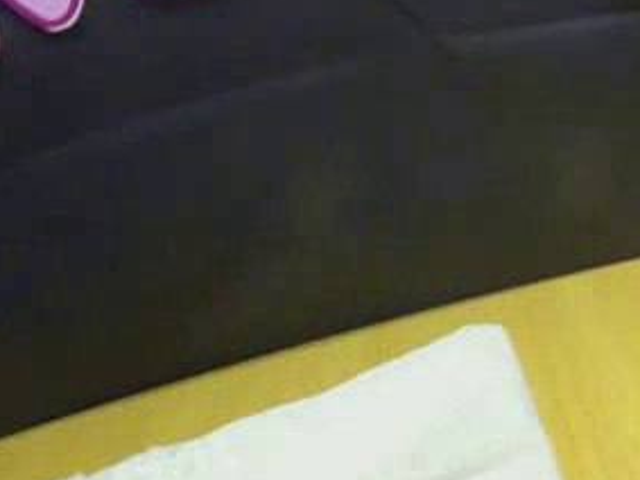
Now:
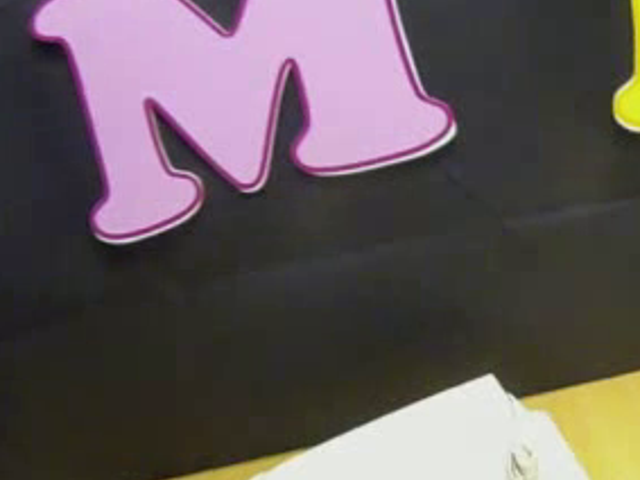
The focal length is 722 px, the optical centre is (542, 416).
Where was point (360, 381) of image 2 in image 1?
[250, 286]
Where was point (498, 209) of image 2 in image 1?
[438, 23]
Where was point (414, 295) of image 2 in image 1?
[317, 157]
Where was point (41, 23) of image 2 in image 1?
out of view
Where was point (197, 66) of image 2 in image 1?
out of view
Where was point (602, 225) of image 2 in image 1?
[597, 49]
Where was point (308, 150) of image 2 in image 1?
out of view
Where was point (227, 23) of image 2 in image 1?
out of view
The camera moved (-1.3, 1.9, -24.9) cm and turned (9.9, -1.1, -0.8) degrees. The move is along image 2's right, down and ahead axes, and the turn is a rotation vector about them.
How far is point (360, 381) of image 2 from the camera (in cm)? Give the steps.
Match in image 1: (250, 286)
Lens distortion: too large to triangulate
Estimated depth ≈ 78.2 cm
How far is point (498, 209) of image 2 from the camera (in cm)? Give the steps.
Match in image 1: (438, 23)
Lens distortion: too large to triangulate
Estimated depth ≈ 70.6 cm
